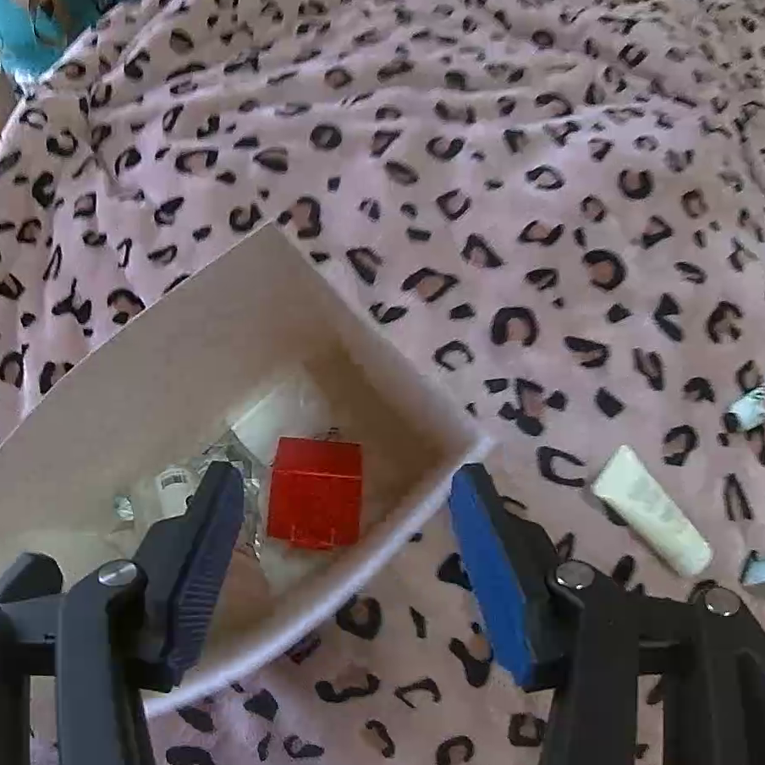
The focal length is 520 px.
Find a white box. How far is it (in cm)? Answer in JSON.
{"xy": [152, 376], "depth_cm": 19.9}
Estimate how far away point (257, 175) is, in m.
0.426
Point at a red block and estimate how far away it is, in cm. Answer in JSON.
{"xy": [313, 493], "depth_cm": 27.2}
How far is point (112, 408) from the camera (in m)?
0.196
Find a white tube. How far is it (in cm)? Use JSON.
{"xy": [650, 509], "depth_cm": 28.5}
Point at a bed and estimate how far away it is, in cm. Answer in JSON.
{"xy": [524, 131], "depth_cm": 43.1}
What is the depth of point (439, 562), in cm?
31.3
